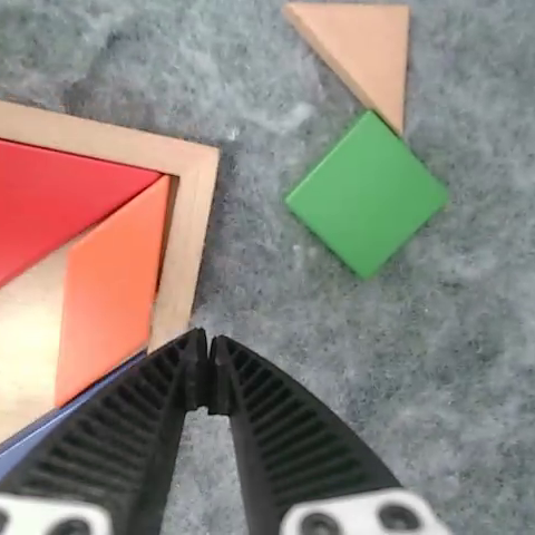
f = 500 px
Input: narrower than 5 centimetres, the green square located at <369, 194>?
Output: yes
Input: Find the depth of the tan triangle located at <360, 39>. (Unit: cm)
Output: 14.2
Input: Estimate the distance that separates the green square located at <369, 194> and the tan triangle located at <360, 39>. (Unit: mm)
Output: 43
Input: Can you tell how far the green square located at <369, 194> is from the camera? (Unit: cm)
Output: 14.9
